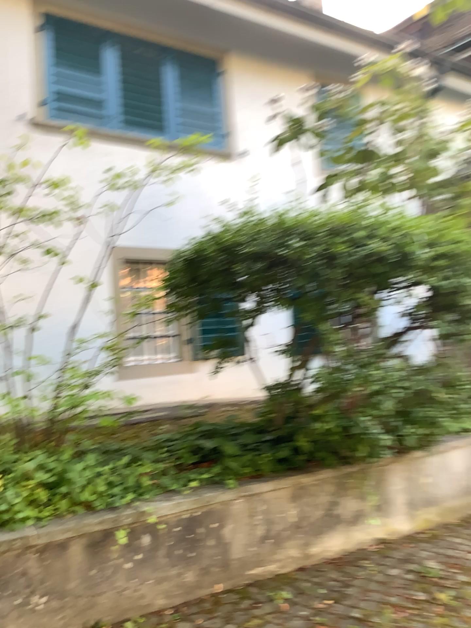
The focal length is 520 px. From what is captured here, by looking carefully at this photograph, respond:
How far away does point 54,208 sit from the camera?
259 centimetres

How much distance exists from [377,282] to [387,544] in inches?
66.0

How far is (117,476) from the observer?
269 cm

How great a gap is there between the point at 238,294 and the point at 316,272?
1.64 feet

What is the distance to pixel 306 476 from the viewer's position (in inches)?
120

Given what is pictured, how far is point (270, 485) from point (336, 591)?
0.60 m

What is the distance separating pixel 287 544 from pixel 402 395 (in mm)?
1056

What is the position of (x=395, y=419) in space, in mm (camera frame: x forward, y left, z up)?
(2924, -901, -630)

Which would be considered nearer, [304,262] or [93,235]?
[304,262]

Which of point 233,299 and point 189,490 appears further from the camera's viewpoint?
point 233,299

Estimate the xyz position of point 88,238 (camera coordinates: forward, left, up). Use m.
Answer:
(3.07, 0.86, 0.41)

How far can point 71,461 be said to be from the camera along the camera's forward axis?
2738 millimetres

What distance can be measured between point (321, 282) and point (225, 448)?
1.22 metres

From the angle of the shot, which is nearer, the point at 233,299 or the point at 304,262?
the point at 304,262

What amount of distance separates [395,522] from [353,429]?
1.06 meters

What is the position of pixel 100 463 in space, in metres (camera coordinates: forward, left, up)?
(2.84, 0.73, -0.85)

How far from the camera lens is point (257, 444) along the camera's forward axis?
127 inches

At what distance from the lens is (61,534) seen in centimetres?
226

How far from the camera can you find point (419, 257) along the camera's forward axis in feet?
8.77

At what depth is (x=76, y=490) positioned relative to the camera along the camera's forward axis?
2.48 meters

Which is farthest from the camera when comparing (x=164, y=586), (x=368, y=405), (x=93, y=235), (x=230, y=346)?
(x=230, y=346)

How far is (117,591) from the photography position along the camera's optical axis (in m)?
2.38

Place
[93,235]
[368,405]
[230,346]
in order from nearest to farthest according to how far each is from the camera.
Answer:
1. [368,405]
2. [93,235]
3. [230,346]
